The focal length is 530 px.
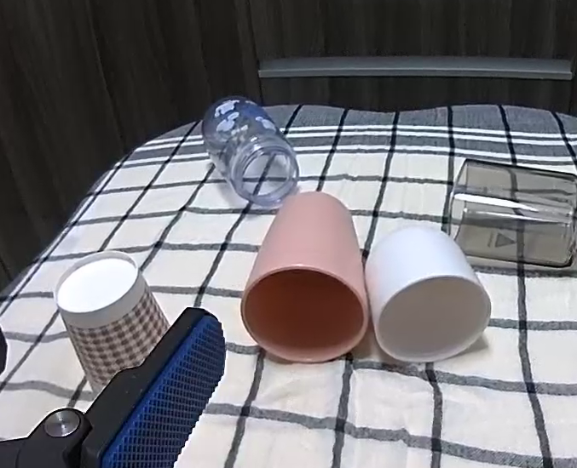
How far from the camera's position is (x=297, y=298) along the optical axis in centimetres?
33.4

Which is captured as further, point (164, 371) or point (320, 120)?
point (320, 120)

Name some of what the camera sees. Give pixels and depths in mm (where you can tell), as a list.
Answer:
- smoky square container [519, 213]: 329 mm
- clear bottle [250, 153]
- pink cup [304, 283]
- white cup [428, 293]: 270 mm

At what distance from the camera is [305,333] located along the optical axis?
12.74 inches

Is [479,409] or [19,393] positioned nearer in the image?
[479,409]

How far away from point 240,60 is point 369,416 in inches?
32.28

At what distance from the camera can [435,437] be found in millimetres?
255

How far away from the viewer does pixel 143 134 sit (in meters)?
1.14

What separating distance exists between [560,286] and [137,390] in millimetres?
314

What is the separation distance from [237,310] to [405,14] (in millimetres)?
659

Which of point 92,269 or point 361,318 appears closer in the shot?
point 92,269

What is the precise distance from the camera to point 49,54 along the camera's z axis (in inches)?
35.70

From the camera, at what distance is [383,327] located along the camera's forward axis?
28.1 cm

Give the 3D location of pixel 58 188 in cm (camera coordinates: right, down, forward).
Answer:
(-47.1, -7.5, 98.7)

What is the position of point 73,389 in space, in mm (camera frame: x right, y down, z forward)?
(-148, 104, 320)

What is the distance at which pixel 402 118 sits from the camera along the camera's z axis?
56.4 cm

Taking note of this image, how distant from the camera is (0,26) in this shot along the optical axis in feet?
2.53

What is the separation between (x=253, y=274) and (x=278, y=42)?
722mm
